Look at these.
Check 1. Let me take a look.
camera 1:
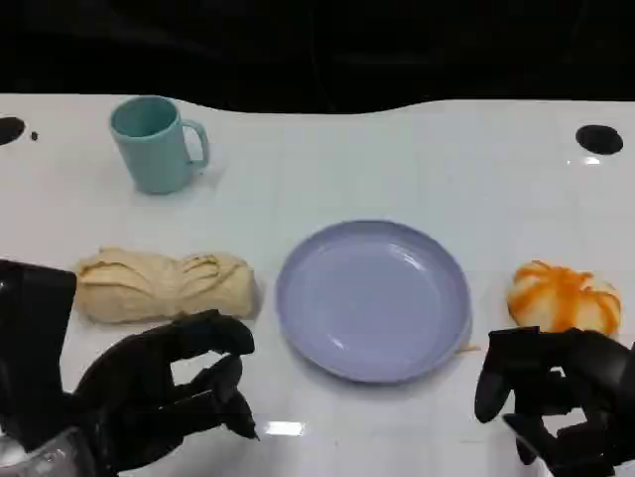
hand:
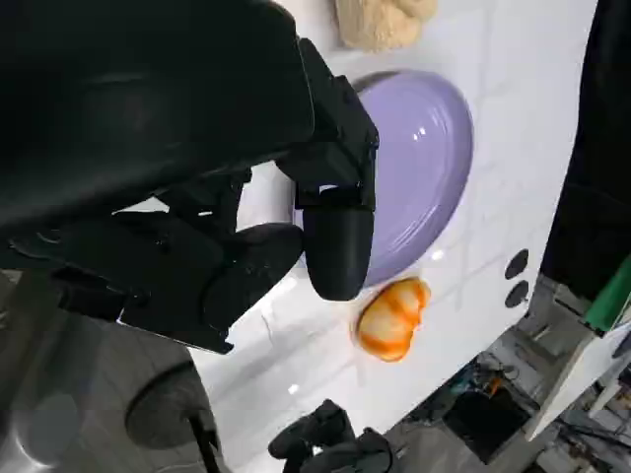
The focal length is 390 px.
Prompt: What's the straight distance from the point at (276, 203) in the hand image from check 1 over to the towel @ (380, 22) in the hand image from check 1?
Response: About 0.14 metres.

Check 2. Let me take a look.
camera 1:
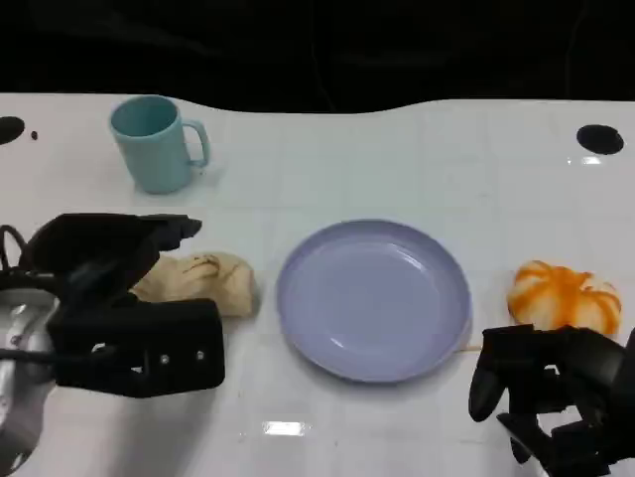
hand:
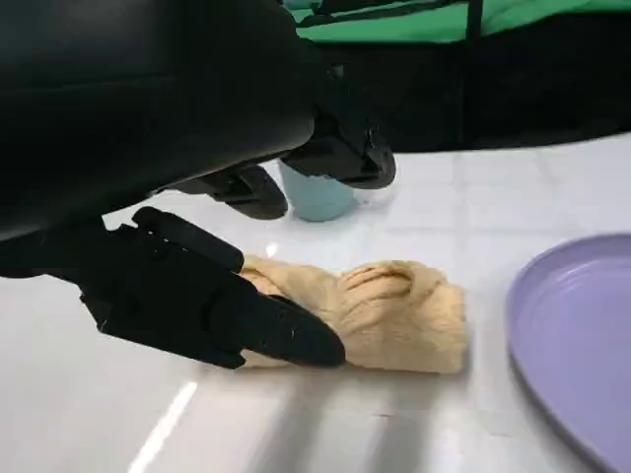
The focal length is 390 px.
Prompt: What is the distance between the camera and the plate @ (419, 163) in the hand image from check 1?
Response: Close to 0.36 metres.

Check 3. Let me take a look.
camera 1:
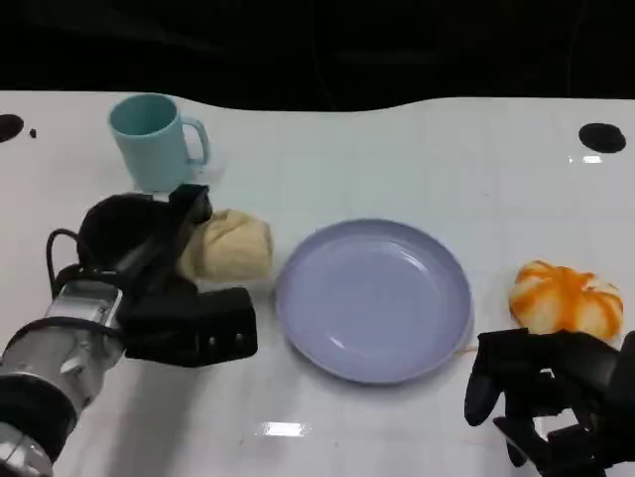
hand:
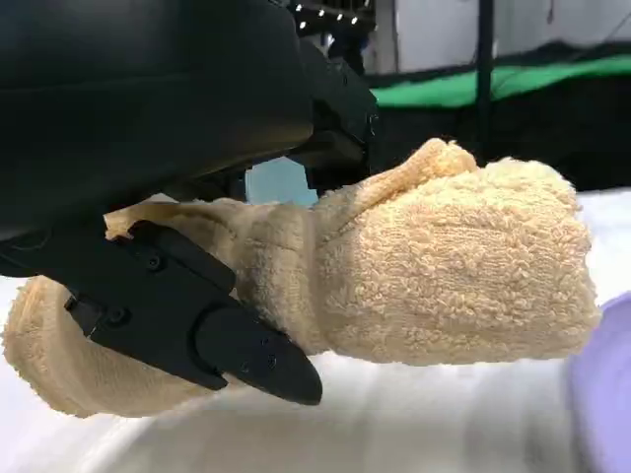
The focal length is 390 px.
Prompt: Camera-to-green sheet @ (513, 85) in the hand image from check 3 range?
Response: 0.65 metres or so.

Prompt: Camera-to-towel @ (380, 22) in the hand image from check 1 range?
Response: Somewhere near 0.23 metres.

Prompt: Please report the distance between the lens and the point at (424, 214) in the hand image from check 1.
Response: I'd estimate 0.40 metres.

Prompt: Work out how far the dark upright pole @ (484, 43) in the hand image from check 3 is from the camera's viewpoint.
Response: The dark upright pole @ (484, 43) in the hand image from check 3 sits about 0.64 metres away.

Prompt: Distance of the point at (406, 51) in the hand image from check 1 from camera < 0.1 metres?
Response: no

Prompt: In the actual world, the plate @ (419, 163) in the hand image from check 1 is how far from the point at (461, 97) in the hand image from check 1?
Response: I get 0.07 metres.

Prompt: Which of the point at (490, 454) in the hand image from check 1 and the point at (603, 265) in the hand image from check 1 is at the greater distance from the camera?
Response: Probably the point at (490, 454) in the hand image from check 1.

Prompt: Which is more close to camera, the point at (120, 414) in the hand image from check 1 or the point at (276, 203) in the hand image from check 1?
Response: That would be the point at (276, 203) in the hand image from check 1.

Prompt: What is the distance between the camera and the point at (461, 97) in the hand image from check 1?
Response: Roughly 0.32 metres.

